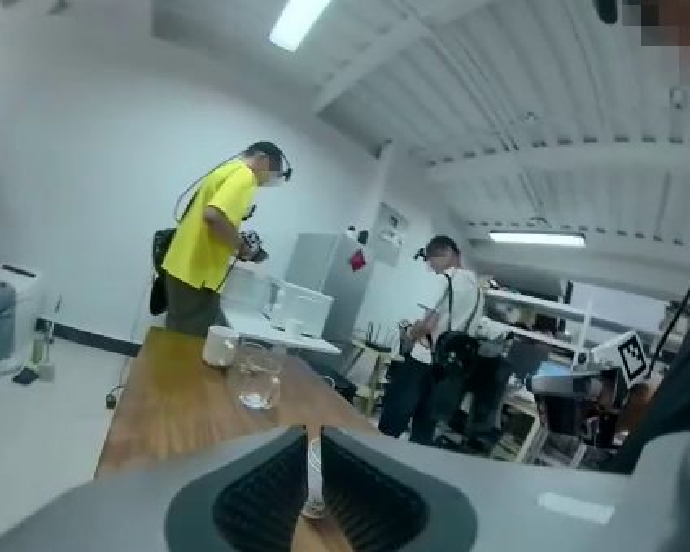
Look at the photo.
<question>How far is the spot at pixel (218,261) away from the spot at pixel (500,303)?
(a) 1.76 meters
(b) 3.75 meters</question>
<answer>b</answer>
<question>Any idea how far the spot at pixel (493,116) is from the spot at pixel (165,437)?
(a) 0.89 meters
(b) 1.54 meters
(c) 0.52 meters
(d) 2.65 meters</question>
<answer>d</answer>
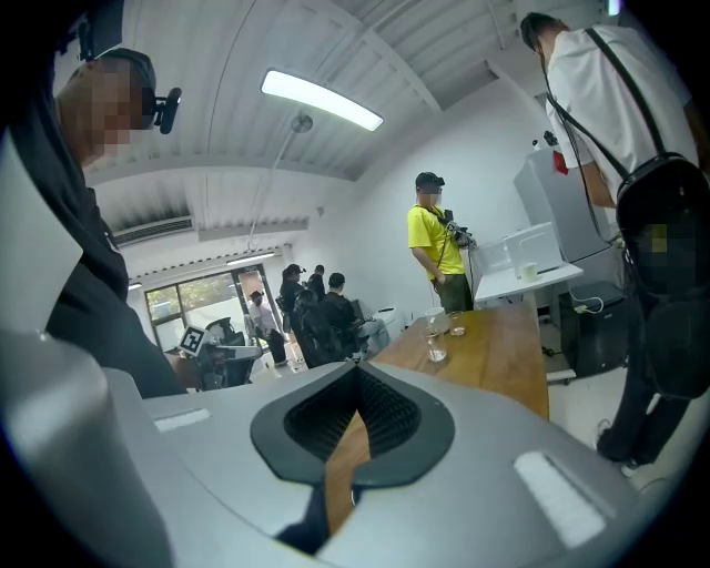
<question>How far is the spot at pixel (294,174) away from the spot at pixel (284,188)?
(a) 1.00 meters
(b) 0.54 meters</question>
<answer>b</answer>
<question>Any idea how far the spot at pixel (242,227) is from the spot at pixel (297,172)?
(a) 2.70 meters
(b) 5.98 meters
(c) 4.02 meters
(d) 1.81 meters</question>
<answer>d</answer>
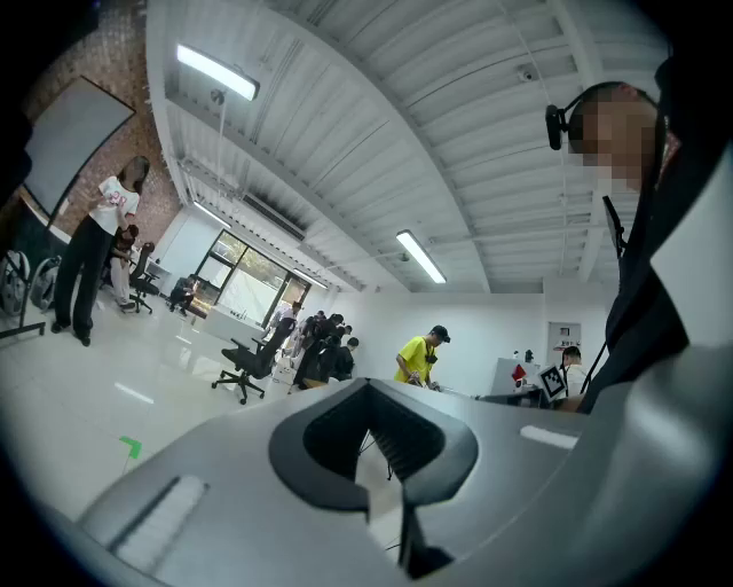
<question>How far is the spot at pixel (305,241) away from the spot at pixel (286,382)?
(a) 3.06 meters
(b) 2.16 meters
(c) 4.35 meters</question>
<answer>a</answer>
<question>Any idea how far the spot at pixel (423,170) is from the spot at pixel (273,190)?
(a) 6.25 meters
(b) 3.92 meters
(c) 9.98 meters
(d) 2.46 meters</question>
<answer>d</answer>
